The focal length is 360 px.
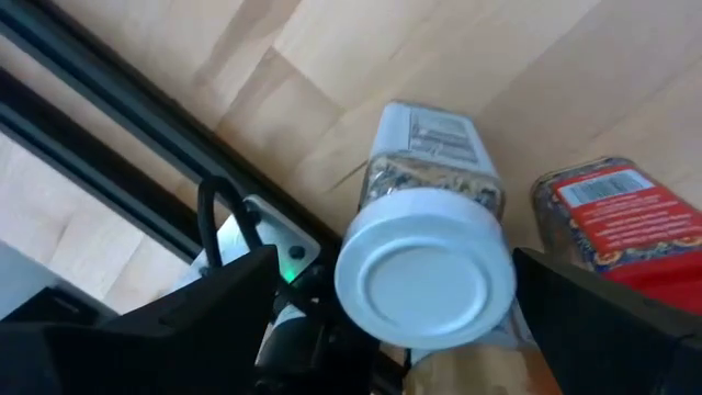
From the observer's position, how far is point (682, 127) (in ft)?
0.524

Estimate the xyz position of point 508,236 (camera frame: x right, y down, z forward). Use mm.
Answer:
(87, 20, 200)

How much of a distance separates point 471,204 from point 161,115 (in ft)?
0.526

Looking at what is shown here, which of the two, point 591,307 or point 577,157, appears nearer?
point 591,307

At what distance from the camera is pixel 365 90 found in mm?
174

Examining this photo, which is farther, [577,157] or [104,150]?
[104,150]

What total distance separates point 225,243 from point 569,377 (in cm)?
17.1

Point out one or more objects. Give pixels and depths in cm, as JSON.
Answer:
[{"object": "red pack", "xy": [620, 214], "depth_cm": 13.3}, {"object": "white-capped jar", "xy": [426, 273], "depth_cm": 8.3}, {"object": "white cap", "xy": [482, 318], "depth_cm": 8.7}]

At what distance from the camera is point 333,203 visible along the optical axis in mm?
207

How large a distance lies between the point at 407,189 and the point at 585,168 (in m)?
0.129

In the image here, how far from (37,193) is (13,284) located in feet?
6.488

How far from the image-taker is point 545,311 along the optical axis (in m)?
0.088

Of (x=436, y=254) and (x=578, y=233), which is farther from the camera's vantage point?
(x=578, y=233)

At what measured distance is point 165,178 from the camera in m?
0.214

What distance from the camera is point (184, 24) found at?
171mm

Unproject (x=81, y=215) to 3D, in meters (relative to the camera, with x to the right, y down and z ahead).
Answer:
(-0.186, 0.010, 0.240)

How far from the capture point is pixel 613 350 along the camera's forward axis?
0.223 feet

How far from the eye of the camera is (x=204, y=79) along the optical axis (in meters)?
0.183
